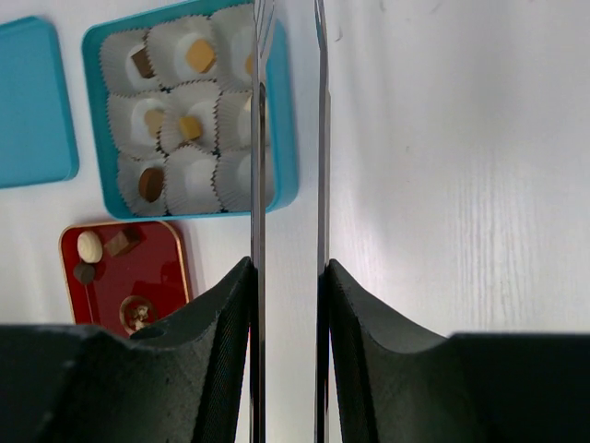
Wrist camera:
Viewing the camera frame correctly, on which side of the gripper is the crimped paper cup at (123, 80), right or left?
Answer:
Left
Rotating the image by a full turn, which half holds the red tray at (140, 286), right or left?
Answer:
Left
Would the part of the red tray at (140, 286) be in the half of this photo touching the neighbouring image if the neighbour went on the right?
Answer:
No
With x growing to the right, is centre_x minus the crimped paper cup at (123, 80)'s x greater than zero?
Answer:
Yes
